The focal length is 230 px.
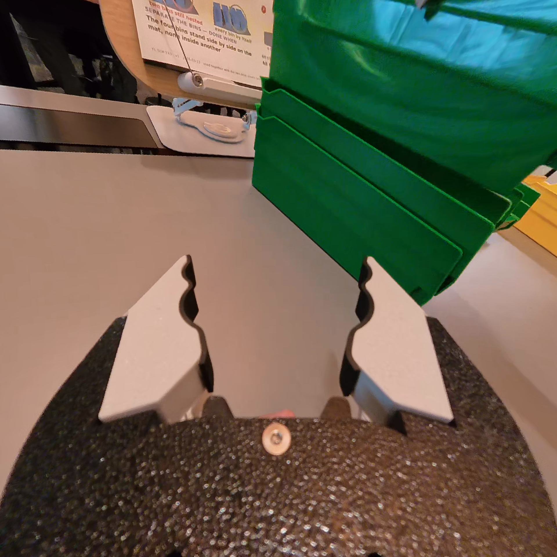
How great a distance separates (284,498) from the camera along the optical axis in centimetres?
4.2

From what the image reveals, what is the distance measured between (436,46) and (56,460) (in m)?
0.270

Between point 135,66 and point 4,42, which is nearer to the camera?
point 135,66

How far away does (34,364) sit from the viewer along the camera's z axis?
0.479 ft

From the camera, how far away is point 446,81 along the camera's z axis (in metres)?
0.159

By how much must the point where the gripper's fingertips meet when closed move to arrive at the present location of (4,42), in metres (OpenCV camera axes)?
(-0.501, -0.417, 0.275)

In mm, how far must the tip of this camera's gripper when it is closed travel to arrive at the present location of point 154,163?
279

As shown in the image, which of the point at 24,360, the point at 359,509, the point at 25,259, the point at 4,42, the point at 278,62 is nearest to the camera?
the point at 359,509

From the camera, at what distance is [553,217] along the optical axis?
571 millimetres

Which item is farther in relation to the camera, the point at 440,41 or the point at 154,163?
the point at 154,163

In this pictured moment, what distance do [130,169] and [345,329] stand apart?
0.324 m

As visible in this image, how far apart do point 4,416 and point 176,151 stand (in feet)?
1.176

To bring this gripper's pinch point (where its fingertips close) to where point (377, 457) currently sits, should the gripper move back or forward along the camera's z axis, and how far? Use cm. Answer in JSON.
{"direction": "back", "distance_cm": 10.5}

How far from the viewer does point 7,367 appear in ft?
0.463

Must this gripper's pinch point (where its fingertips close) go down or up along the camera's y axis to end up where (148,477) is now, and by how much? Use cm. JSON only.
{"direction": "down", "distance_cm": 5.2}

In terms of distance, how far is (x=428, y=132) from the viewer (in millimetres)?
177

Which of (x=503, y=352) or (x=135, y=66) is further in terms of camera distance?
(x=503, y=352)

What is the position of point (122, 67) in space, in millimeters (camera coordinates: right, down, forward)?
(-904, -1227, 1357)

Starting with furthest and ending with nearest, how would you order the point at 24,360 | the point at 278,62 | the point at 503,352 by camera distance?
the point at 503,352 → the point at 278,62 → the point at 24,360

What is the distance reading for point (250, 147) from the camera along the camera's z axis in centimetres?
43.7

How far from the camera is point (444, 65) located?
156 millimetres

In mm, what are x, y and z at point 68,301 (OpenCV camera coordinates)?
(-157, 18, 175)

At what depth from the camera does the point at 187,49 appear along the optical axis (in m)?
0.253

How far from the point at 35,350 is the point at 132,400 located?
15.0 centimetres

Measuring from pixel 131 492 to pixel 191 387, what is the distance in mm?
26

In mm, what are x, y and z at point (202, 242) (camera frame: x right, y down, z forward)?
(-83, -39, 255)

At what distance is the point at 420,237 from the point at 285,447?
0.218 metres
